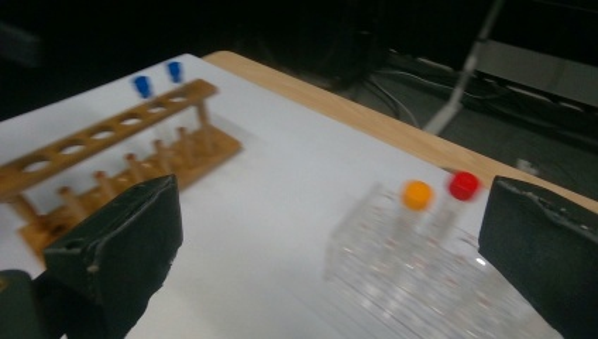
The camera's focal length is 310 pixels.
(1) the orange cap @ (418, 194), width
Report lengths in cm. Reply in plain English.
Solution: 2.0 centimeters
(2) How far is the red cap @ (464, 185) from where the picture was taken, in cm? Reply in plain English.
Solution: 21.0 centimeters, roughly.
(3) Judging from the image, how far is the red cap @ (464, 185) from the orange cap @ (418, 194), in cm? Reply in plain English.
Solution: My estimate is 3.2 centimeters.
